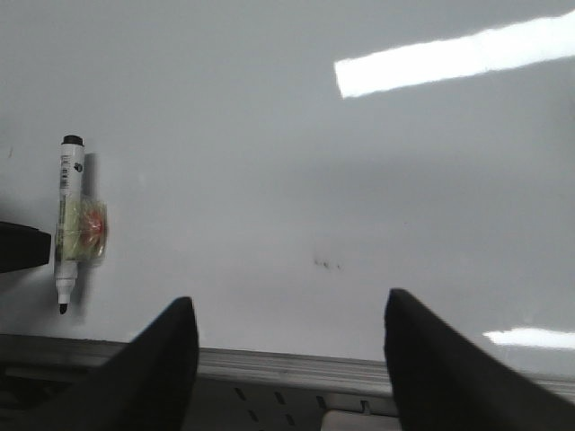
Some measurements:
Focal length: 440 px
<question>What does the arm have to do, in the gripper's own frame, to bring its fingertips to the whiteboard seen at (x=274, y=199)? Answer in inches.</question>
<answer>left 0.4 in; down 1.2 in; forward 7.3 in</answer>
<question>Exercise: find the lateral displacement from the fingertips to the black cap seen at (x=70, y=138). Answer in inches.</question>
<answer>left 6.4 in</answer>
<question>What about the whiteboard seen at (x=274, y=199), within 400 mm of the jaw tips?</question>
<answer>yes</answer>
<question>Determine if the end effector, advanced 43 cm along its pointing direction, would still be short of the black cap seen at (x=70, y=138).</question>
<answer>no</answer>
